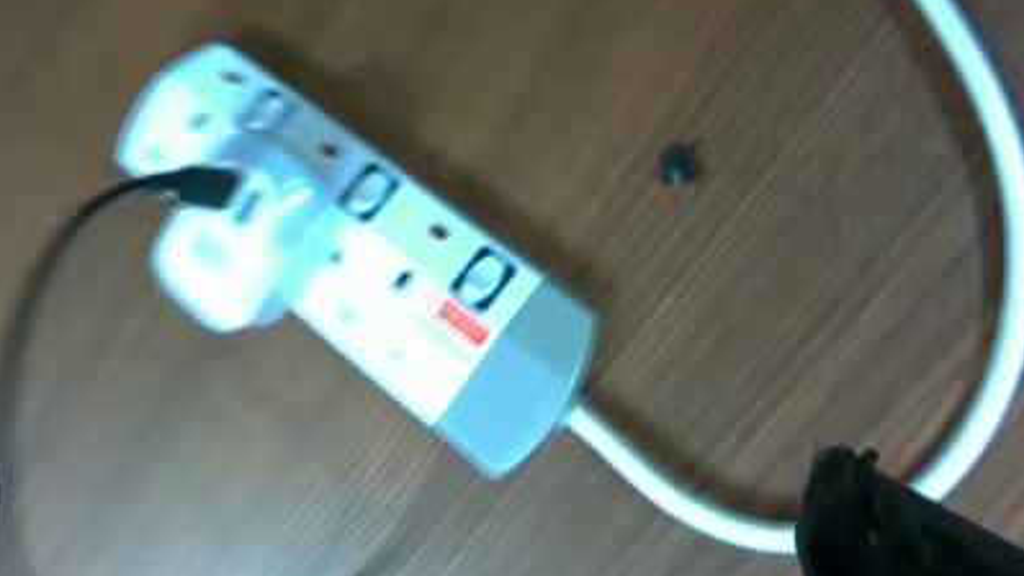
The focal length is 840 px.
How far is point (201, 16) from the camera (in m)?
0.372
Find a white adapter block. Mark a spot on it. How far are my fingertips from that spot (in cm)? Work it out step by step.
Where the fingertips would meet: pixel (397, 489), depth ≈ 9.5 cm
White adapter block: pixel (335, 245), depth ≈ 31.1 cm
Forward = object depth - fingertip depth = 31.1 - 9.5 = 21.6 cm
Right of the fingertips ≈ -2.3 cm
Down from the fingertips ≈ -1.2 cm
Total distance = sqrt(forward^2 + right^2 + down^2) = sqrt(21.6^2 + (-2.3)^2 + (-1.2)^2) = 21.8 cm
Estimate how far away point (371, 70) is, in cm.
34.0
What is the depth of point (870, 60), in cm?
27.6
